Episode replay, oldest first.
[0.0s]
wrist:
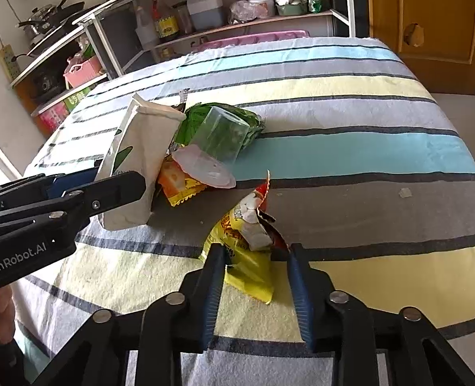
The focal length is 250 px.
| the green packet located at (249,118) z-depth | 175 millimeters |
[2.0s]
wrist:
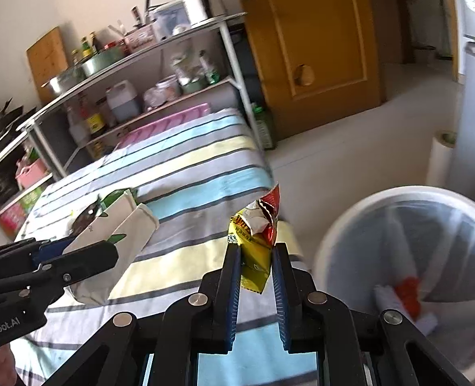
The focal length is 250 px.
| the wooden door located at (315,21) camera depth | 983 millimeters |
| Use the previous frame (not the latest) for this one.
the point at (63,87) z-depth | 993 millimeters |
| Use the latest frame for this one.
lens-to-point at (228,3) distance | 1120 millimeters |
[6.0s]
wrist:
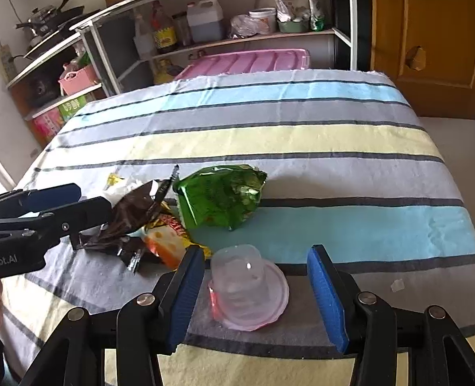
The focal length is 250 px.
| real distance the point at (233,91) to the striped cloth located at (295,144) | 146 millimeters |
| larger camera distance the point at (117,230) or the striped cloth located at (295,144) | the striped cloth located at (295,144) |
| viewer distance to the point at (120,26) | 890 millimeters |
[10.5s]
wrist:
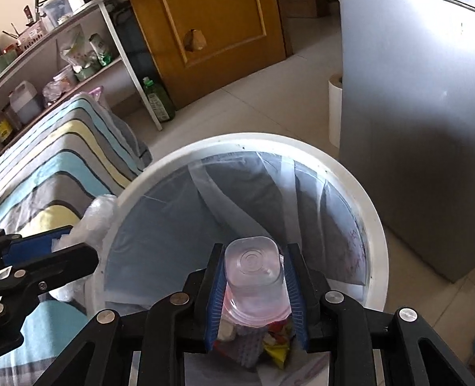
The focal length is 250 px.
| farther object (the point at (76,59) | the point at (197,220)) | the point at (76,59) |
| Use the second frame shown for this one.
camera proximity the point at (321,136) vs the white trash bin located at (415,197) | the white trash bin located at (415,197) |
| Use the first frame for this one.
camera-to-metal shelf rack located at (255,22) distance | 942 millimeters |
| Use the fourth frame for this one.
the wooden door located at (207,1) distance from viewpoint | 937 millimeters |
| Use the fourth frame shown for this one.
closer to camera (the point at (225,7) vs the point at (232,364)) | the point at (232,364) |
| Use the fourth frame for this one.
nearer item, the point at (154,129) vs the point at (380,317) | the point at (380,317) |
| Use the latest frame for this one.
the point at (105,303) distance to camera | 176 millimeters |
